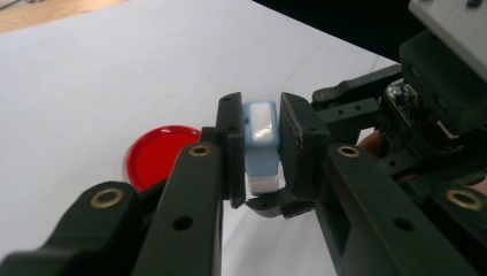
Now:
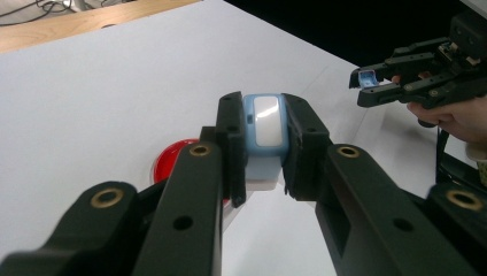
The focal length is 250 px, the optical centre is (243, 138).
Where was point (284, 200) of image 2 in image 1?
hidden
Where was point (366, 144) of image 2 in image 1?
hidden
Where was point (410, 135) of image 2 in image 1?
hidden
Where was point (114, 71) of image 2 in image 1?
[89, 58]
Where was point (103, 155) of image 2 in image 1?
[73, 147]
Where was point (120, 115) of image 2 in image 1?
[93, 103]
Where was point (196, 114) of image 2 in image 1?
[178, 99]
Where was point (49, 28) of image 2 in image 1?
[21, 16]
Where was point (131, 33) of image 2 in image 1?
[109, 19]
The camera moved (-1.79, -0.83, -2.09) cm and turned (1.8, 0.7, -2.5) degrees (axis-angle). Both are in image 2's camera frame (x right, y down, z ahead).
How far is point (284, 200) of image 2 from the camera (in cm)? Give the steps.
Same point in image 1: hidden, so can't triangulate
Depth by eye ≈ 23.8 cm
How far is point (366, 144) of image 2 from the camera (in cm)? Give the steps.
Same point in image 1: hidden, so can't triangulate
Depth by eye ≈ 32.5 cm
